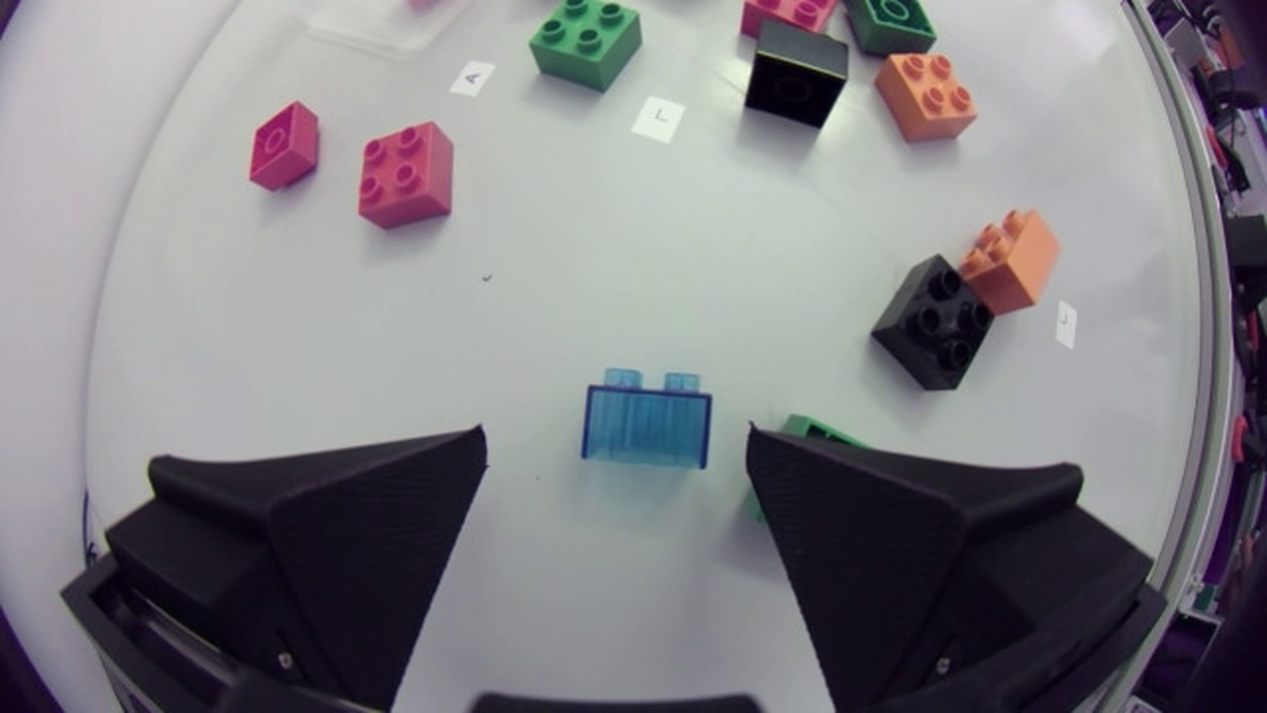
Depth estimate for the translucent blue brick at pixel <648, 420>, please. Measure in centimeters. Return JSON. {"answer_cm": 10.8}
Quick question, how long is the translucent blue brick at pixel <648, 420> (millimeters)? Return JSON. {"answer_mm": 31}
